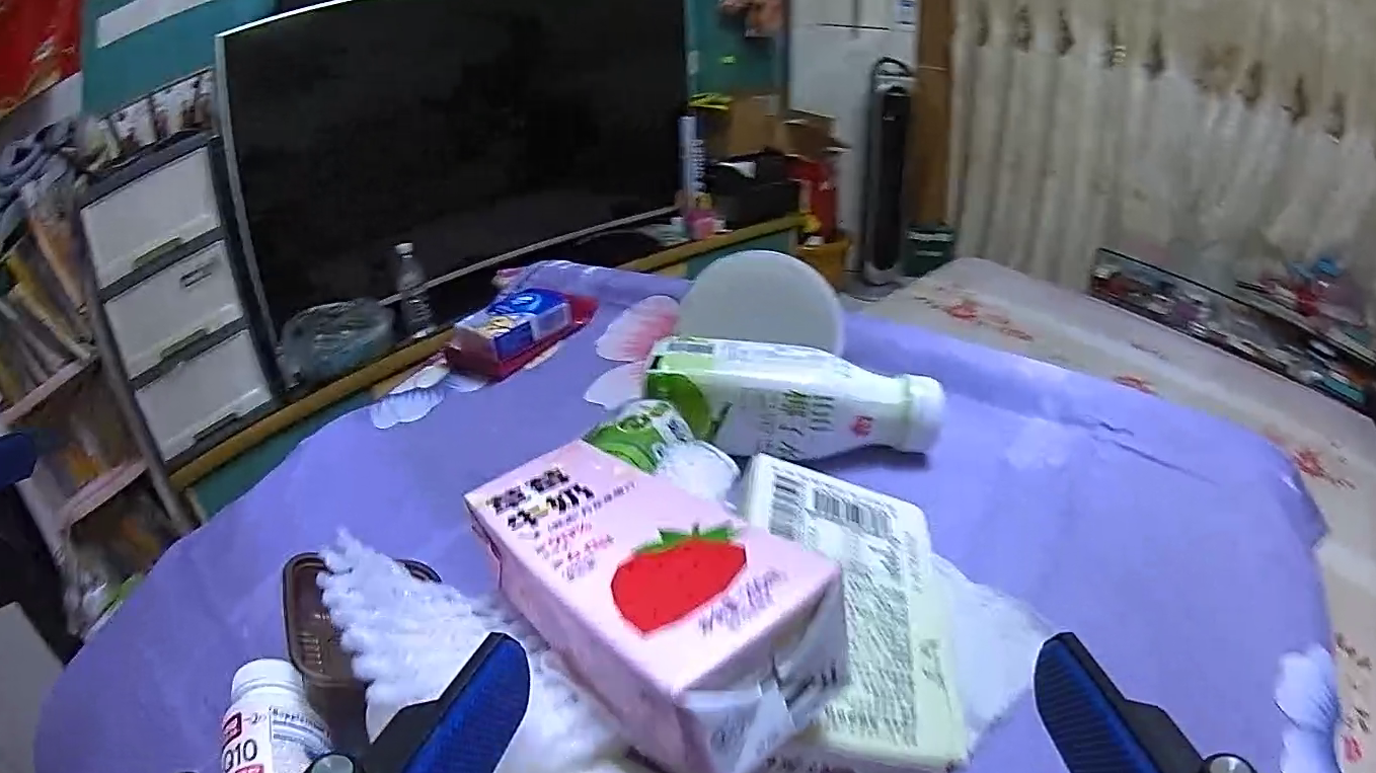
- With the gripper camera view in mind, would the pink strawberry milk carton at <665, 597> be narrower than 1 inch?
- no
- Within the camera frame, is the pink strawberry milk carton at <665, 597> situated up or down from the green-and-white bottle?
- down
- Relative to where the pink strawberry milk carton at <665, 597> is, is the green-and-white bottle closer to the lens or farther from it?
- farther
